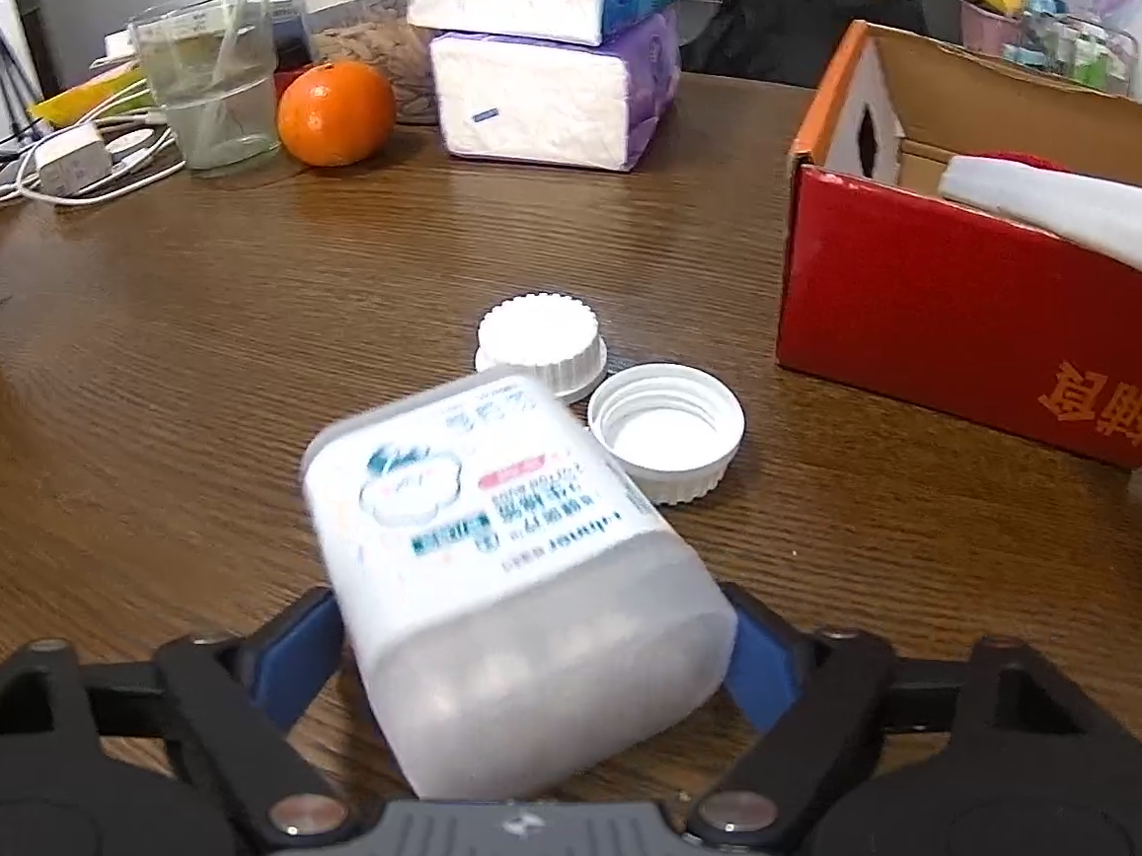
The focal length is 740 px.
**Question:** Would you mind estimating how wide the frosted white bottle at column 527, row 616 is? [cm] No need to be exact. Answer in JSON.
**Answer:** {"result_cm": 6}

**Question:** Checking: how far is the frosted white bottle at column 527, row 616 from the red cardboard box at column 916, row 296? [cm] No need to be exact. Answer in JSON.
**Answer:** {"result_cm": 15}

